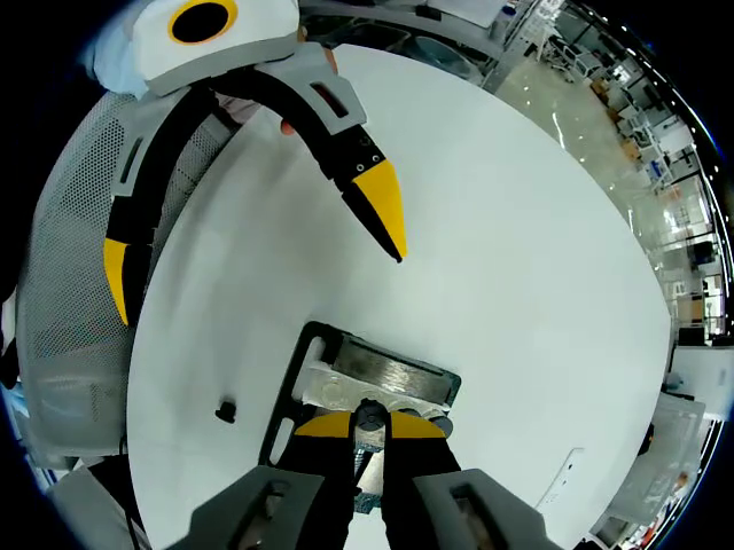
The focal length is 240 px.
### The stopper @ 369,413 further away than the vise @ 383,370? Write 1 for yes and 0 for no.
0

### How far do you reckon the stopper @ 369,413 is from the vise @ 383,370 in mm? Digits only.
33

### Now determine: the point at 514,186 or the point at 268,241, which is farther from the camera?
point at 514,186

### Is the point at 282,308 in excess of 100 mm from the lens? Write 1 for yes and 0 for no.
1

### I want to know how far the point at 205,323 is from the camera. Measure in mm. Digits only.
171

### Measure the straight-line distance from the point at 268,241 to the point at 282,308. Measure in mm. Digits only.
58

